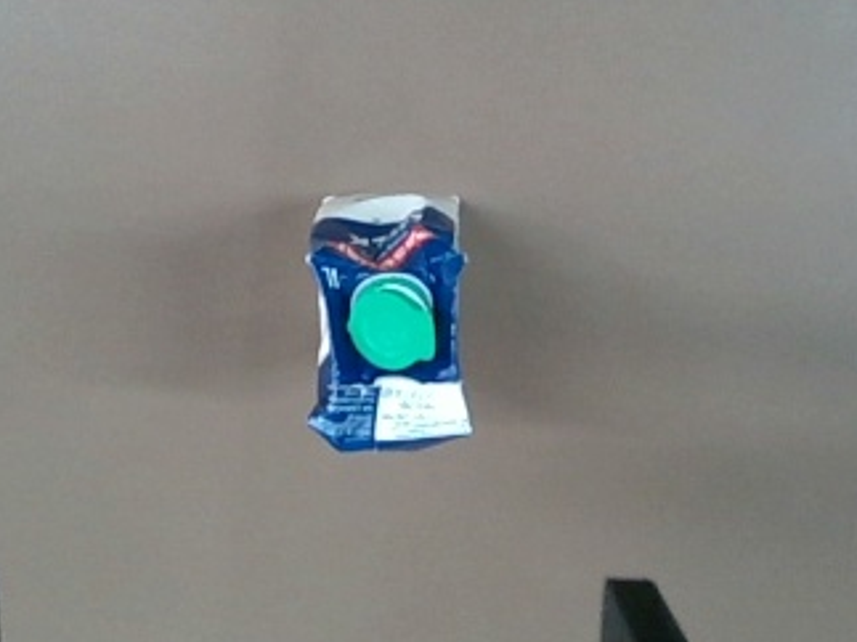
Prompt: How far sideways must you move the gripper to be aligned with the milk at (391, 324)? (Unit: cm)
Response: 1.8cm right

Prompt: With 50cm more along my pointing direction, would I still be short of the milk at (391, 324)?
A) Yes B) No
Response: B

